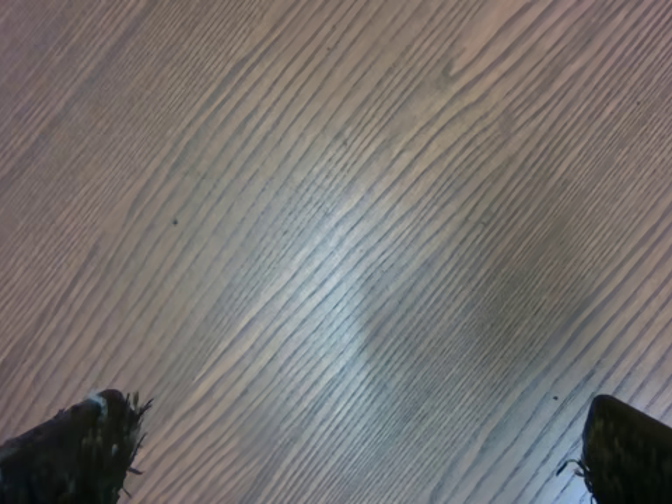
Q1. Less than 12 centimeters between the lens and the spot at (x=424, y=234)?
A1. no

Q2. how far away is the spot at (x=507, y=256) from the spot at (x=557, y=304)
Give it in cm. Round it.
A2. It comes to 4 centimeters.

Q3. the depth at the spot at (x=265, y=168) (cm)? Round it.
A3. About 32 centimeters from the camera.

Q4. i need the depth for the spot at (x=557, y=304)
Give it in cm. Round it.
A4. 28 centimeters or so.

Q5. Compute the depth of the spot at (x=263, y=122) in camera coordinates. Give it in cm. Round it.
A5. Around 32 centimeters.

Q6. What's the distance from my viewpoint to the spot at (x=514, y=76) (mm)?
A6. 297 millimeters.

